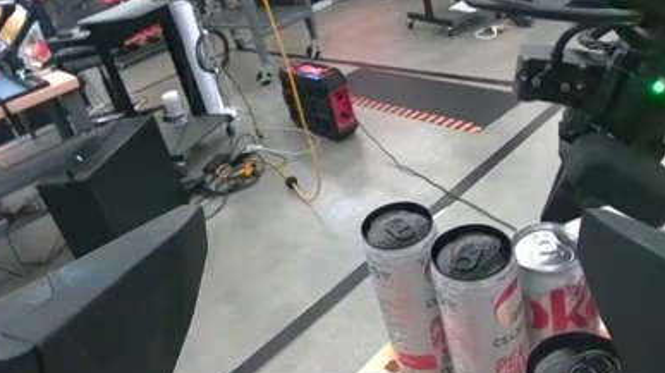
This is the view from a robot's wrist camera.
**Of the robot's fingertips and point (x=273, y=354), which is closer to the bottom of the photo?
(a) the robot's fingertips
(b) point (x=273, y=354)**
(b)

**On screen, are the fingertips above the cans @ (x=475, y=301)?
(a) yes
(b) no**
(a)

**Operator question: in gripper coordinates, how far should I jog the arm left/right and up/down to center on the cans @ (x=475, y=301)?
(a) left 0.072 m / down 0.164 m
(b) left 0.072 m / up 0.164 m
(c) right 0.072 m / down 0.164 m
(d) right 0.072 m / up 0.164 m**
(c)

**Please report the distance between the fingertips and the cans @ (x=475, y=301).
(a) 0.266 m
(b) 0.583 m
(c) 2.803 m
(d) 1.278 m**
(a)

